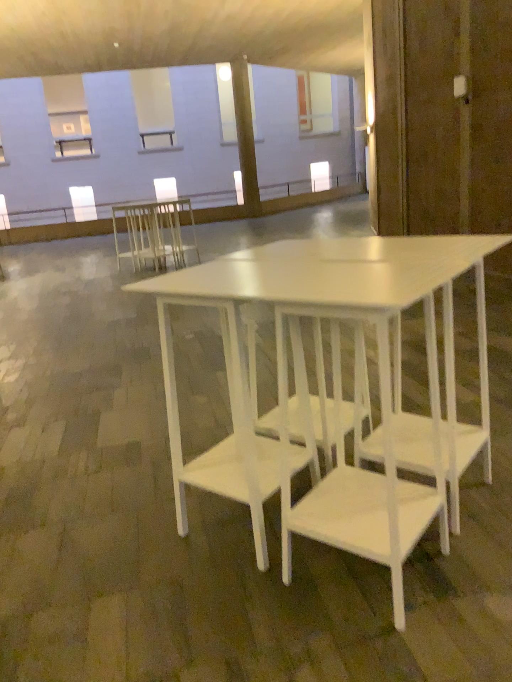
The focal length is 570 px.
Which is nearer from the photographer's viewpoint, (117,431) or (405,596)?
(405,596)

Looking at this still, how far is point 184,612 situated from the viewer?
212cm

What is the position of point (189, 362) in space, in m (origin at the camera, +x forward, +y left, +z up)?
(4.86, 0.56, -0.25)

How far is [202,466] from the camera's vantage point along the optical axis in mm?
2562

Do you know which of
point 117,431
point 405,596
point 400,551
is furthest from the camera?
point 117,431

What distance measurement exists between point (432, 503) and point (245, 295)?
1.09 meters

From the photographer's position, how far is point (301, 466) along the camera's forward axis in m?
2.66

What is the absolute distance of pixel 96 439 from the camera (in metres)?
3.65

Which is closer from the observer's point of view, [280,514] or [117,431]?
[280,514]

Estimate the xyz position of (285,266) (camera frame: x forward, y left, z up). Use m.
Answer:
(2.32, -0.12, 0.27)

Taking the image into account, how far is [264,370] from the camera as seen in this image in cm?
443

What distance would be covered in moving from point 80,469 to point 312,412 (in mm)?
1496

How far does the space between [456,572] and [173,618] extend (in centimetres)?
109

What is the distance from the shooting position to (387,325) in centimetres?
172

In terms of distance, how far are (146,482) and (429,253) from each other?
6.22 feet

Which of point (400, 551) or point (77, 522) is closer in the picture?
point (400, 551)

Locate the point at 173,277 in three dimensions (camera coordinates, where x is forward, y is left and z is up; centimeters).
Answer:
(233, 34, 23)

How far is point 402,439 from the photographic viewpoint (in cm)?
266

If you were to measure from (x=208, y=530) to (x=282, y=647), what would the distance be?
2.53 feet

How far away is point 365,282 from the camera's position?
1936mm

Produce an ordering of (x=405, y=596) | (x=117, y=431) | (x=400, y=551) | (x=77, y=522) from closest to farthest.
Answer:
(x=400, y=551)
(x=405, y=596)
(x=77, y=522)
(x=117, y=431)

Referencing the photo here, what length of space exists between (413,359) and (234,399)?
2287 mm

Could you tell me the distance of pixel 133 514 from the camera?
110 inches
